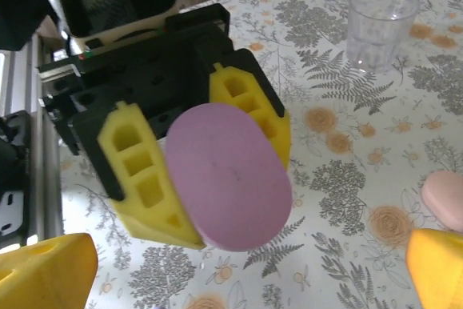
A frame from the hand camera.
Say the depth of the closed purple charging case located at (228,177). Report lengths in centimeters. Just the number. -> 11.5
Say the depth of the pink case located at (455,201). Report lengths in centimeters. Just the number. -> 28.4
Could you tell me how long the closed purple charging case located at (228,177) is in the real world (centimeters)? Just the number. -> 5.9
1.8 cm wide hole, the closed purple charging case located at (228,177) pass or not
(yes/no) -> No.
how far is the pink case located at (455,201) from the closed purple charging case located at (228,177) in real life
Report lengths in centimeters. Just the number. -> 26.5
